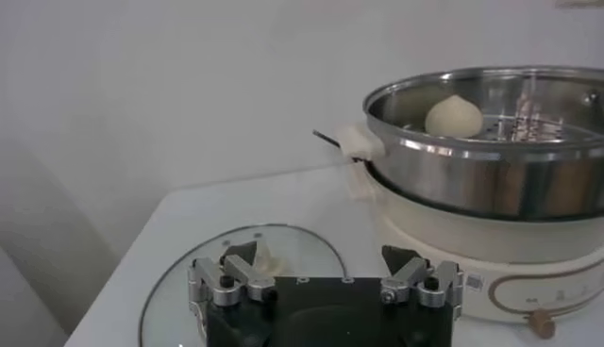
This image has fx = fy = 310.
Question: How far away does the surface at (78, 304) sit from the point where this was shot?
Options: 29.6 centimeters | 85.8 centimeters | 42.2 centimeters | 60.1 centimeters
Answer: 85.8 centimeters

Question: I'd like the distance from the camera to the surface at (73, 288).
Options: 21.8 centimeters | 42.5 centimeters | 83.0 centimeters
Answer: 83.0 centimeters

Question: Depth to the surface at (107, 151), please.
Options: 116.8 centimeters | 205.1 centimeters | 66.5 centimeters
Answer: 66.5 centimeters

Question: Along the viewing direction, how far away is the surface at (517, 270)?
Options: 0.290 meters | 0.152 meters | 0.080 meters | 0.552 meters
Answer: 0.290 meters

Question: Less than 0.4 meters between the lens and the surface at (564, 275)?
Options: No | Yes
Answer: Yes

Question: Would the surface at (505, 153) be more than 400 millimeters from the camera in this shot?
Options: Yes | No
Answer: No

